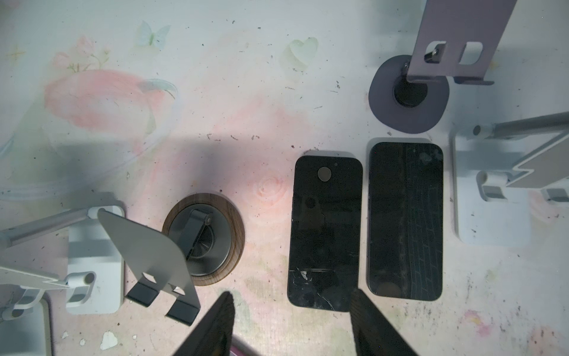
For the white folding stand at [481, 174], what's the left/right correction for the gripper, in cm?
About 17.3 cm to the right, I think.

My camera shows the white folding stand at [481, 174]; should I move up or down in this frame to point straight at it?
Move the hand up.

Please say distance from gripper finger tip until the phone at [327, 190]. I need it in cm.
Looks like 13.6 cm.

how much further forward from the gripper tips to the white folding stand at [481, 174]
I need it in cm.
About 10.3 cm along the axis.

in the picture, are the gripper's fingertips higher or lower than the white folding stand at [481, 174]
In the picture, the gripper's fingertips appear lower than the white folding stand at [481, 174].

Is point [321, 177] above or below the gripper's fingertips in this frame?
In the frame, point [321, 177] is above the gripper's fingertips.

